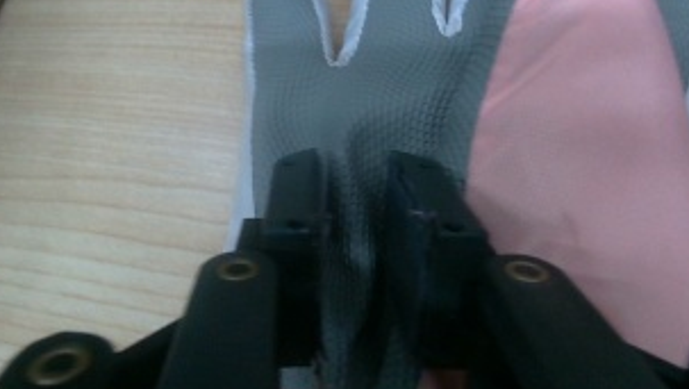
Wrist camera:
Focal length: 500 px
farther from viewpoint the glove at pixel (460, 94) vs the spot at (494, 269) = the glove at pixel (460, 94)
